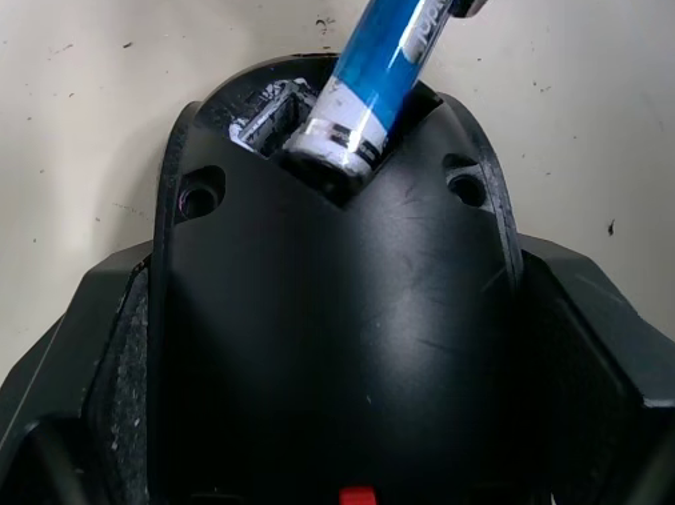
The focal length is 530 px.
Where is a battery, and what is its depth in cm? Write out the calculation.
Position in the image: (347, 125)
Edge pixels: (356, 28), (422, 66)
Span in the image = sqrt((422 - 356)^2 + (66 - 28)^2) = 76 px
Physical span ≈ 1.3 cm
Distance = focal length * physical span / span in the image = 530 * 1.3 / 76 = 9.1 cm
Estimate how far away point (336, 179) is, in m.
0.082
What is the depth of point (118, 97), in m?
0.121
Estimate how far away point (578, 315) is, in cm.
6.6
